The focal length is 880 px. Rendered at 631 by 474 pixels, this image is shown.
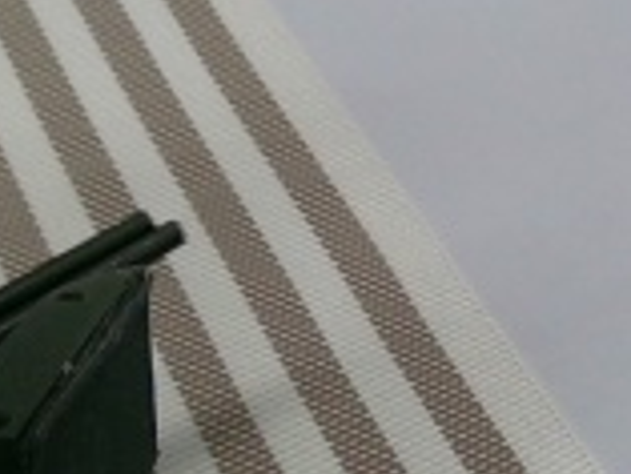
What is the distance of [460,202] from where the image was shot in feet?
0.72

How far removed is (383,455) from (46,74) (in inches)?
5.21

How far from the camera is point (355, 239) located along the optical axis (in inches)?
8.25

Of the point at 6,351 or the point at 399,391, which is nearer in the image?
the point at 6,351

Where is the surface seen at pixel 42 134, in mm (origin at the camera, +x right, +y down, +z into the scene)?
(-68, -25, 221)

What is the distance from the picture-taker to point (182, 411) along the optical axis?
0.18 meters

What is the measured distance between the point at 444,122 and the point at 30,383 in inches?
6.80

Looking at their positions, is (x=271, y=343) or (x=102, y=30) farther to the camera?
(x=102, y=30)

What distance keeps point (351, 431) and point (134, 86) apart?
10.9 cm

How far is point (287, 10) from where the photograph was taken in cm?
25.0

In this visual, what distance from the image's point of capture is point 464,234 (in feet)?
0.70

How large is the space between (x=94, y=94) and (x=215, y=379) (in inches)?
3.40

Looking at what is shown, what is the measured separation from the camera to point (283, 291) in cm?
20.1

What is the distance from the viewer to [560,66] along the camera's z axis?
24.6cm

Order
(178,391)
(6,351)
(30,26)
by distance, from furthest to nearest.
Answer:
(30,26)
(178,391)
(6,351)

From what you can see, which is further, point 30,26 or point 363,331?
point 30,26

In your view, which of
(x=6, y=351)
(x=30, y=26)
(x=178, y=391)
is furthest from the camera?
(x=30, y=26)

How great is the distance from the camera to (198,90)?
0.23 meters

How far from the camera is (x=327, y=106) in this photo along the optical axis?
0.761ft

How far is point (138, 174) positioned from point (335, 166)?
4.9 cm

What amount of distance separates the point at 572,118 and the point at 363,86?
0.188 ft

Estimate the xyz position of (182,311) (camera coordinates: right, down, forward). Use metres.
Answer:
(-0.030, 0.017, 0.197)

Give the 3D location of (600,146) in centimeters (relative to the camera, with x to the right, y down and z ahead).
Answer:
(7.6, -2.4, 23.1)
